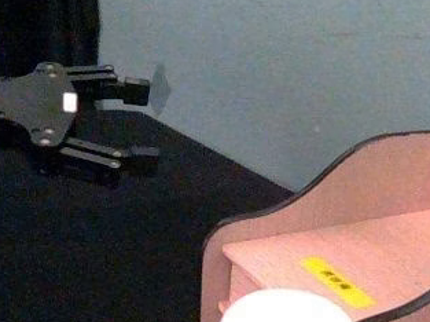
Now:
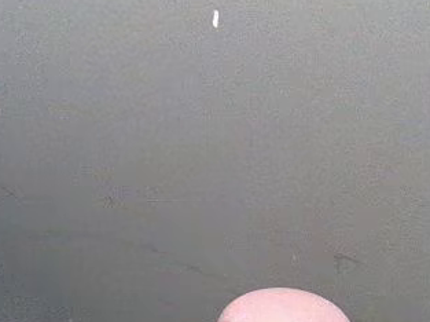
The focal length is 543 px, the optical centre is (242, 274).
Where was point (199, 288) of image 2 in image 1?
out of view
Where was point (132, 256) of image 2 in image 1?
[395, 48]
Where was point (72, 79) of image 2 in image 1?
out of view
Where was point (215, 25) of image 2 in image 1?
out of view
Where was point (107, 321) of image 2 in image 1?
[359, 122]
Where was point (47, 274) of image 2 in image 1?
[294, 83]
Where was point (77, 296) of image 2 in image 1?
[326, 101]
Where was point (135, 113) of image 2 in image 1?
out of view
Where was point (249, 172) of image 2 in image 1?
out of view
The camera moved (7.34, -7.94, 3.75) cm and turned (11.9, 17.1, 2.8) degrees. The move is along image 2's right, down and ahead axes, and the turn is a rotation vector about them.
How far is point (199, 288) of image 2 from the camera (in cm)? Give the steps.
Match in image 1: out of view, so can't triangulate
Depth ≈ 43.2 cm
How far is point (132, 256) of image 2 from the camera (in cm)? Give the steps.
Match in image 1: (395, 48)
Lens distortion: small
Without the rotation = (395, 48) rotated by (-11.9, -17.1, -2.8) degrees = (217, 175)
Parallax in x = 217 - 132 = 85 px
Pixels from centre = 217 - 242 = -25 px
Depth = (focal length · move right - pixels from centre · move ahead) / parallax = (543 · 7.34 - (-25) · 3.75) / 85 = (3985.62 - (-93.75)) / 85 = 4079.37 / 85 = 48.0 cm
